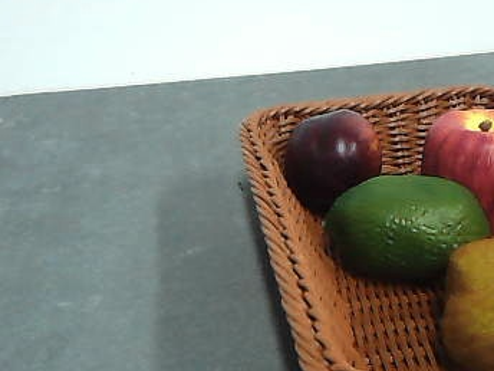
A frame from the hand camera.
Looking at a transparency of this image from the side where it reads correctly, is the red-yellow apple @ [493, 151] to the left or right? Format: JSON -> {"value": "right"}
If this photo were flipped horizontally, which side of the red-yellow apple would the green fruit @ [397, 226] appear on, right or left? Format: JSON -> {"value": "right"}
Sweeping upward from the bottom border of the picture, would the red-yellow apple be reached before the green fruit @ [397, 226]? Format: JSON -> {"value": "no"}
